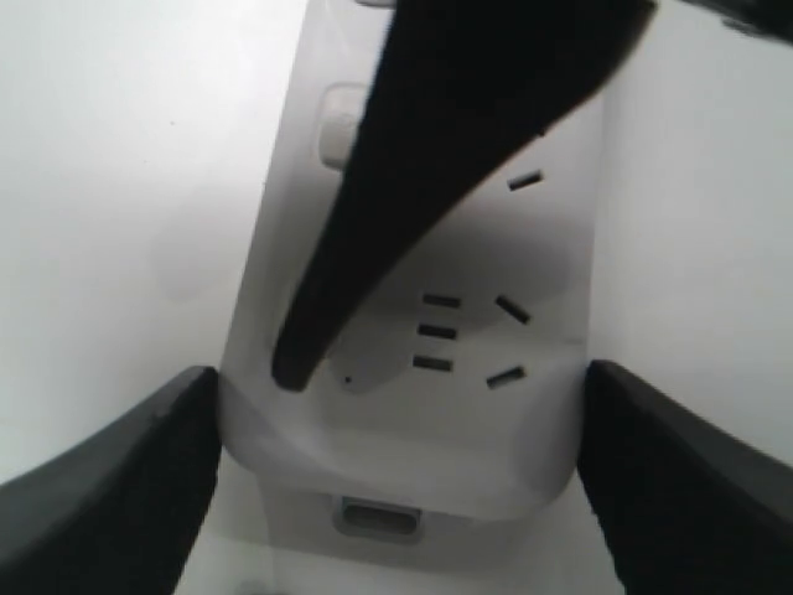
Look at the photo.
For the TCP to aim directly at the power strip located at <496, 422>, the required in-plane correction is 0.017 m right and 0.006 m up.
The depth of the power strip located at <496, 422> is 0.114 m.
